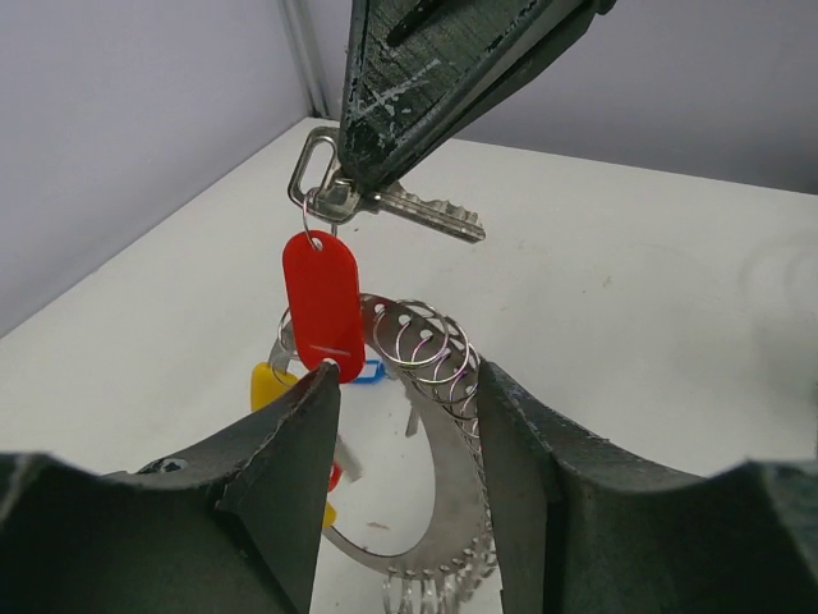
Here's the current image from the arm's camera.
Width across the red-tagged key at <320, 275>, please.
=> 2.0 cm
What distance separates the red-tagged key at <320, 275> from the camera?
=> 13.3 cm
